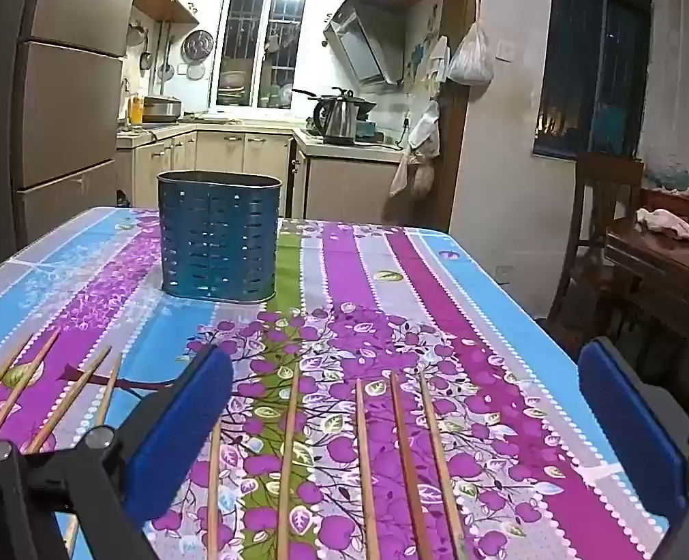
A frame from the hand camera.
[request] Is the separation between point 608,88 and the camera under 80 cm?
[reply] No.
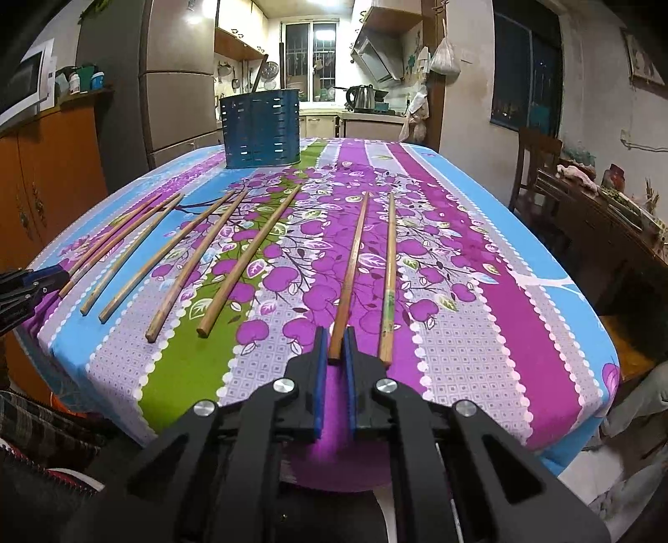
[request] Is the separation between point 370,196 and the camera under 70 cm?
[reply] Yes.
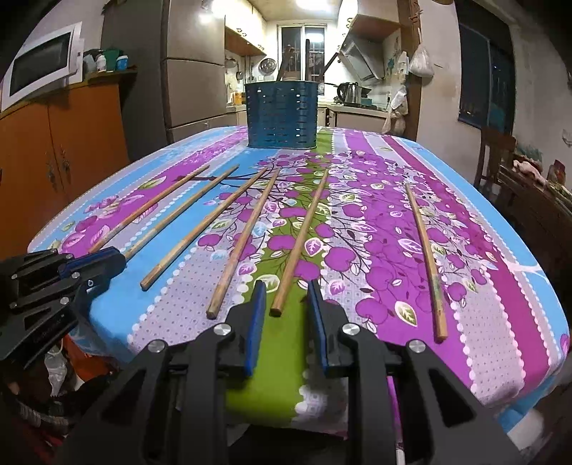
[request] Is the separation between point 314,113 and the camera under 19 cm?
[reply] No.
